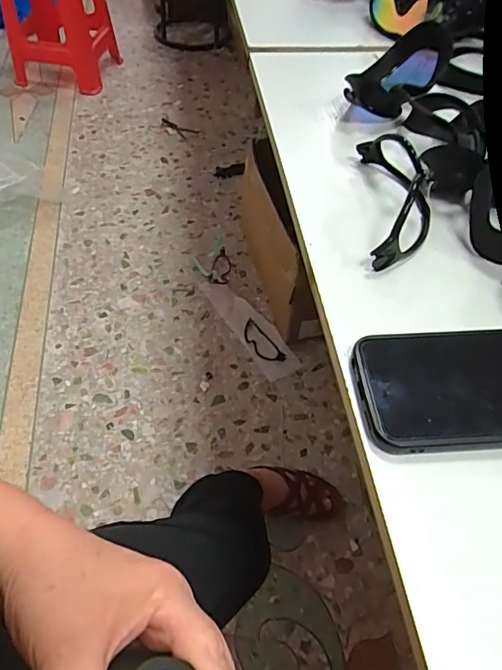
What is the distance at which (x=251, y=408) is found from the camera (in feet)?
3.764

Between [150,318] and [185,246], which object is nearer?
[150,318]

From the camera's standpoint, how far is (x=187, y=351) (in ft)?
4.068

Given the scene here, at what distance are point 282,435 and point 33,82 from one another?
74.00 inches

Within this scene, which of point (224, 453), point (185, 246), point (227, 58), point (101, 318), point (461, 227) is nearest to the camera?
point (461, 227)

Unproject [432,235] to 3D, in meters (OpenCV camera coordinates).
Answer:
(0.149, -0.081, 0.397)

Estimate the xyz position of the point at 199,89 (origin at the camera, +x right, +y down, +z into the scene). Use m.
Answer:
(-0.216, -1.029, 2.023)

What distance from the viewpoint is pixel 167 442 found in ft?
3.563

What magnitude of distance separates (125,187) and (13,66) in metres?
1.042

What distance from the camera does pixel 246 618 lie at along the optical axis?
2.898 ft

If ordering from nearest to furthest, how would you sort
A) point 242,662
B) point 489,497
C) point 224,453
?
point 489,497 < point 242,662 < point 224,453

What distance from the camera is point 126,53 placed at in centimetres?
214.3

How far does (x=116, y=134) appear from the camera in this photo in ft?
5.914

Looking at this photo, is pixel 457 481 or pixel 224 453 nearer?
pixel 457 481

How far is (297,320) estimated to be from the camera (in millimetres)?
1208

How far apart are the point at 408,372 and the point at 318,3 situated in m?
0.652

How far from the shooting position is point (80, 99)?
1.996 m

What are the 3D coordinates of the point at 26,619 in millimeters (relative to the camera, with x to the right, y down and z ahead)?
(-99, 125, 214)

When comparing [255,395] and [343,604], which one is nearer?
[343,604]

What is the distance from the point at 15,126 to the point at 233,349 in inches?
49.74

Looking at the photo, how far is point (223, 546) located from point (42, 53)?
2.065 metres

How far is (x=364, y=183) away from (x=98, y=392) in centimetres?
88.9

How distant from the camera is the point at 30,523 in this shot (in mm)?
249
